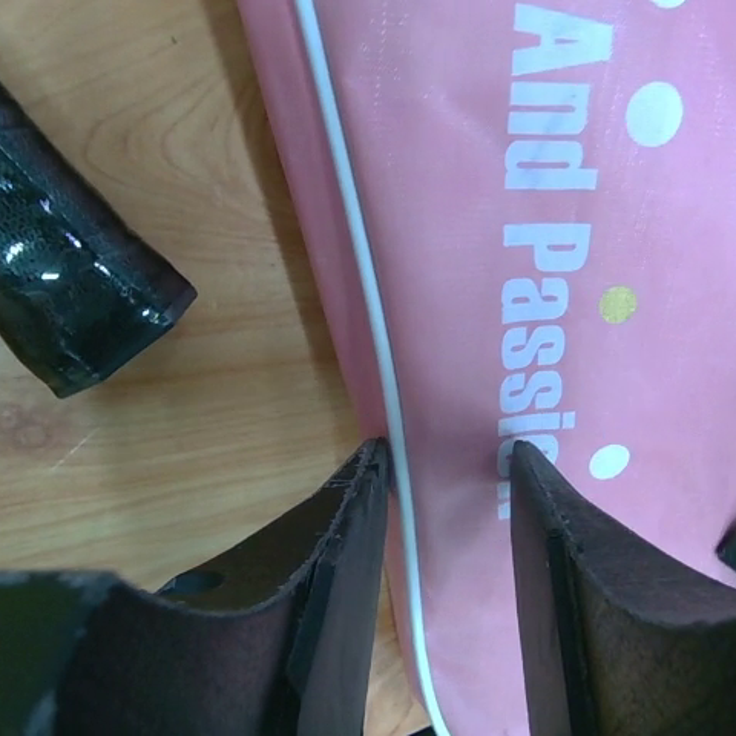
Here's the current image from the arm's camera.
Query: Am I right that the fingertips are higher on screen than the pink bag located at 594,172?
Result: No
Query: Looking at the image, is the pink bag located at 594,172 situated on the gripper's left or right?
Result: Right
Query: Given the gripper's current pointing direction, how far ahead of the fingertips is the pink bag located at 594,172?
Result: 3.4 cm
